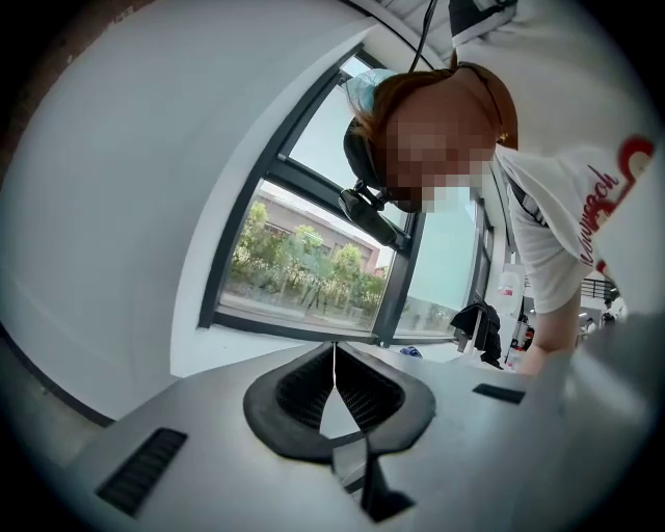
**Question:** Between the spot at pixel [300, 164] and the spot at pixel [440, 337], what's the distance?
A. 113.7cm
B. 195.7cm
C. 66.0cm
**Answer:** B

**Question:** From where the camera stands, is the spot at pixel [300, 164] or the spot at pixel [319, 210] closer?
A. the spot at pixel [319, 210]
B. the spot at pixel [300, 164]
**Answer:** B

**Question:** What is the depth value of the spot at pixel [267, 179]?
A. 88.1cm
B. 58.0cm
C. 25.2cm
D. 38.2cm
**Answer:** B

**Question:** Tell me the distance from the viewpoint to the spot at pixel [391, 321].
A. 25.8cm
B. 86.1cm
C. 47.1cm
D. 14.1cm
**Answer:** B

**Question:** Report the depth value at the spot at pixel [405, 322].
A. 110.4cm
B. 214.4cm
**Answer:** A

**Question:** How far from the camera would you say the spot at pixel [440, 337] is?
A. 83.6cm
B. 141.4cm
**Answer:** B

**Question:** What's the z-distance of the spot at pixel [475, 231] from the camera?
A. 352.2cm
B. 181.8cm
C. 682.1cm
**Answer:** B

